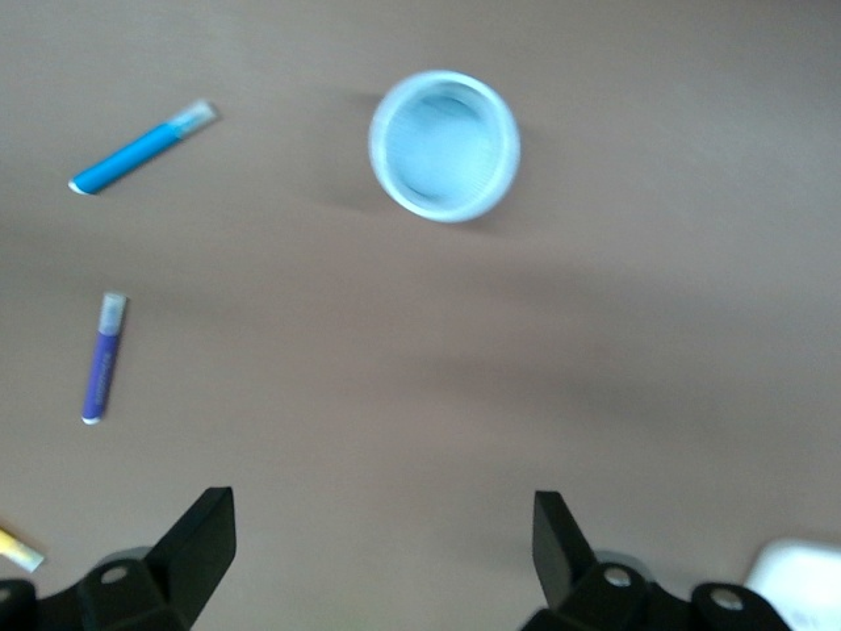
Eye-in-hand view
Query: what's the side-to-side gap from the fingers to the pale blue cup
Report lengths in centimetres.
Result: Right by 3.0 cm.
Query: Estimate the gripper-frame move that brings the fingertips to the blue marker at 200,115. Report lengths in centimetres.
Result: Left by 16.3 cm, then up by 19.1 cm, then forward by 25.9 cm.
Query: in my own camera frame should I move up or down so I'm pointing straight at the pale blue cup
Result: Up.
Query: After going 19 cm forward, am I still short of the pale blue cup?
Result: Yes.
